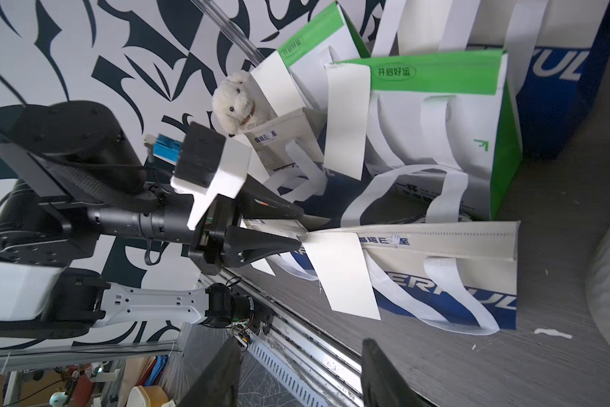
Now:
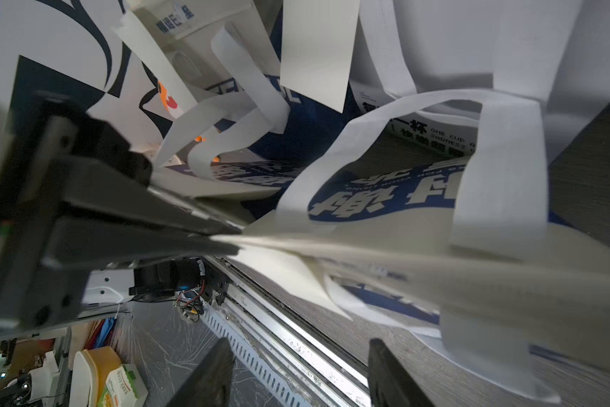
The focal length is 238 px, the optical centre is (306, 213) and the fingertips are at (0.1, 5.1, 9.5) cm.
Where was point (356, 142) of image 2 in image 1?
[379, 188]
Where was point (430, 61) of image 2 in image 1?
[407, 152]
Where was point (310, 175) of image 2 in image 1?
[357, 203]
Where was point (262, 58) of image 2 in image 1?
[313, 154]
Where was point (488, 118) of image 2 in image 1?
[449, 177]
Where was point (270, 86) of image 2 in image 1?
[316, 168]
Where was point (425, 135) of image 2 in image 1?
[417, 193]
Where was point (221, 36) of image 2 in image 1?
[292, 144]
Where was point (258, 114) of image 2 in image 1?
[308, 183]
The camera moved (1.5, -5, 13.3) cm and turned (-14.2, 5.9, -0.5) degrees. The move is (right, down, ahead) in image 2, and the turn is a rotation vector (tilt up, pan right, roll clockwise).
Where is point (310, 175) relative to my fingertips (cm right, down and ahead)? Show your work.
In image 1: (357, 203)
Lens distortion: small, but non-square pixels can throw off triangulation
Depth by eye ≈ 14.9 cm
Right of the camera = (x - centre x) · depth / focal length = (310 - 306) · 14.9 / 238 = 0.3 cm
Down from the camera = (y - centre y) · depth / focal length = (175 - 213) · 14.9 / 238 = -2.4 cm
From the fingertips = (right, down, depth) - fingertips = (0.3, -2.4, 14.9) - (0.1, 5.1, 9.5) = (0.2, -7.5, 5.4) cm
Between the fingers? no
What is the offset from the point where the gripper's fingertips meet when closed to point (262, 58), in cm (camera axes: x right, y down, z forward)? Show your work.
In image 1: (313, 154)
Lens distortion: small
Corrected for the turn = (313, 154) rotated by (14.2, -5.9, 0.5) degrees = (289, 85)
Shift in x = 289 - 262 = 27 px
Pixels from centre = 289 - 306 = -17 px
Depth = (focal length · move right - pixels from centre · move ahead) / shift = (238 · 1.5 - (-17) · 13.3) / 27 = (357 - (-226.1)) / 27 = 583.1 / 27 = 21.6 cm
Right of the camera ≈ -4.0 cm
Down from the camera ≈ -13.1 cm
From the fingertips = (right, down, depth) - fingertips = (-4.0, -13.1, 21.6) - (0.1, 5.1, 9.5) = (-4.1, -18.2, 12.1) cm
Between the fingers? no
